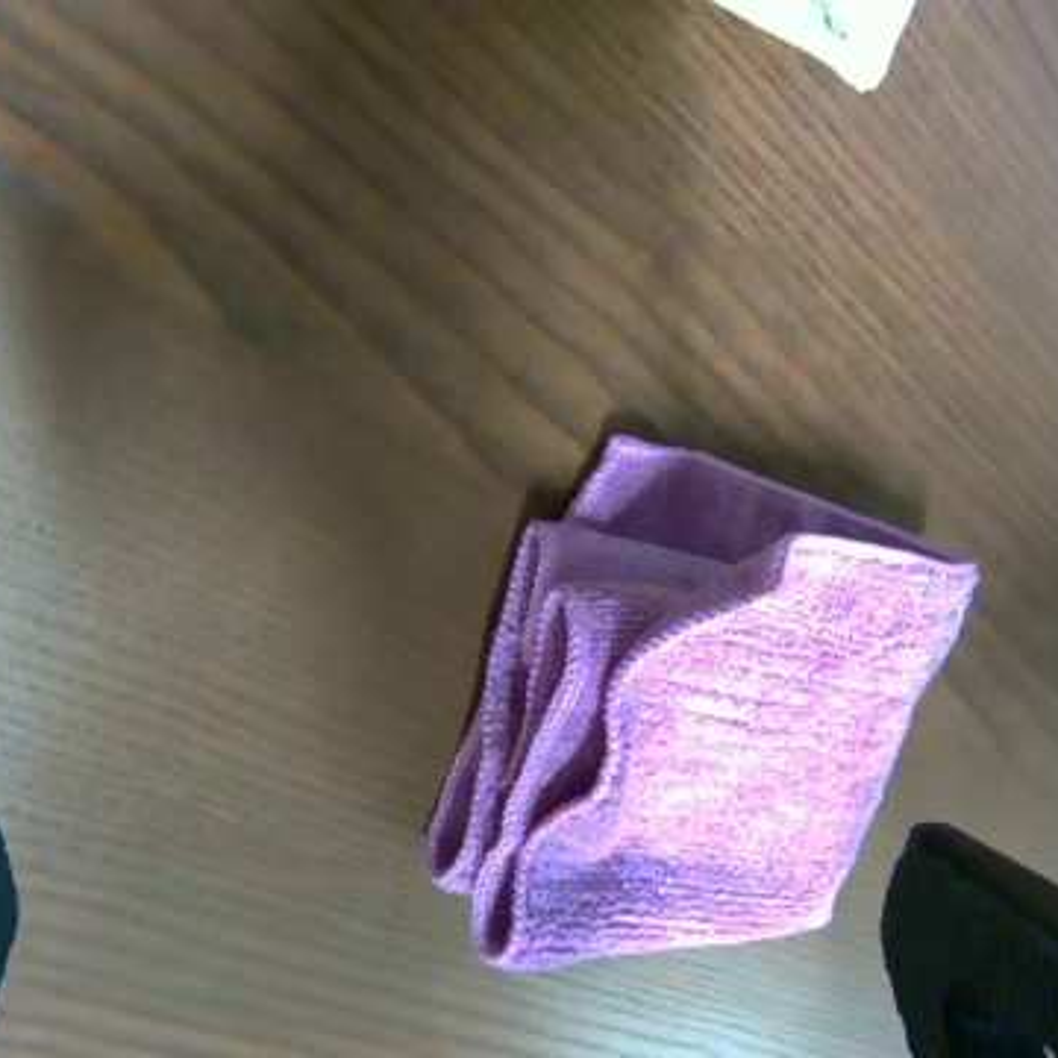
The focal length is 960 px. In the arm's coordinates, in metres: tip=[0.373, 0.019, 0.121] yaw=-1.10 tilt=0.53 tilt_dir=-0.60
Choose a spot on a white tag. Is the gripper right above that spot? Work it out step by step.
White tag: at (853, 42)
Spot straight below the gripper: (157, 570)
Offset right in the picture: about 0.168 m
Offset up in the picture: about 0.123 m
Picture right, in the arm's axes = (cos(yaw), sin(yaw)) = (cos(-1.10), sin(-1.10)) = (0.454, -0.891)
Picture up, in the arm's axes = (-sin(yaw), cos(yaw)) = (0.891, 0.454)
Move = offset right * picture right + offset up * picture up = 0.168 * (0.454, -0.891) + 0.123 * (0.891, 0.454) = (0.186, -0.094) m
Goal = tip + move = (0.373, 0.019) + (0.186, -0.094) = (0.559, -0.075) m
Distance to move = sqrt(0.186^2 + (-0.094)^2) = 0.208 m
Lined up (within 0.02 m)? 0.208 >= 0.02, so no
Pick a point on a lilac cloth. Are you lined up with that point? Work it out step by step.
Lilac cloth: at (730, 621)
Spot straight below the gripper: (157, 570)
Offset right in the picture: about 0.122 m
Offset up in the picture: about -0.014 m
Picture right, in the arm's axes = (cos(yaw), sin(yaw)) = (cos(-1.10), sin(-1.10)) = (0.454, -0.891)
Picture up, in the arm's axes = (-sin(yaw), cos(yaw)) = (0.891, 0.454)
Move = offset right * picture right + offset up * picture up = 0.122 * (0.454, -0.891) + (-0.014) * (0.891, 0.454) = (0.043, -0.115) m
Goal = tip + move = (0.373, 0.019) + (0.043, -0.115) = (0.416, -0.096) m
Distance to move = sqrt(0.043^2 + (-0.115)^2) = 0.123 m
Lined up (within 0.02 m)? 0.123 >= 0.02, so no
